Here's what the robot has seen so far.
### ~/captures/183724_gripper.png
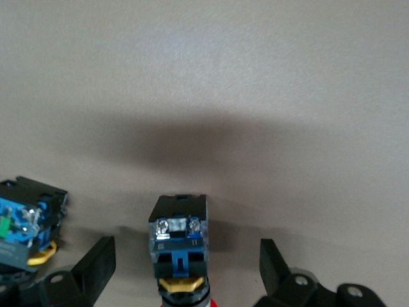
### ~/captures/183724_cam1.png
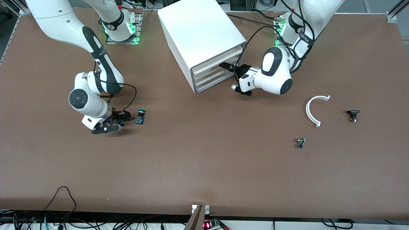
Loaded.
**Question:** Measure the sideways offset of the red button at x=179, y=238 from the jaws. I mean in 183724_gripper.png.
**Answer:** 0.3 centimeters to the left.

